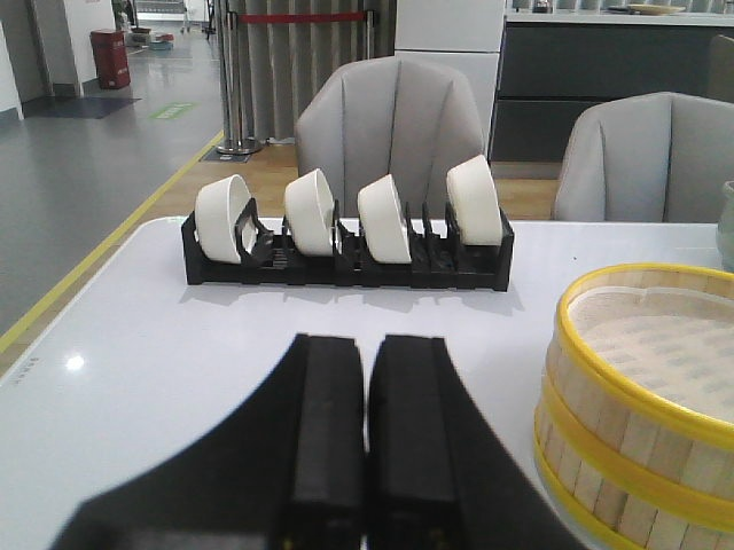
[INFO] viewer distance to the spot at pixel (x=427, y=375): 108 mm
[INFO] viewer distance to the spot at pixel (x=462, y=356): 589 mm
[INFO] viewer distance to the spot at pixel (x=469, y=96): 1509 mm
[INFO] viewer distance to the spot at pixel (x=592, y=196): 1033 mm
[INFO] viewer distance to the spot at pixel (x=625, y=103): 1107 mm
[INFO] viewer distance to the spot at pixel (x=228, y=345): 599 mm
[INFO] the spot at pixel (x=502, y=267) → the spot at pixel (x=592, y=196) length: 425 mm
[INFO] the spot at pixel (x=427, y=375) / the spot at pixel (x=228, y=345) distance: 522 mm
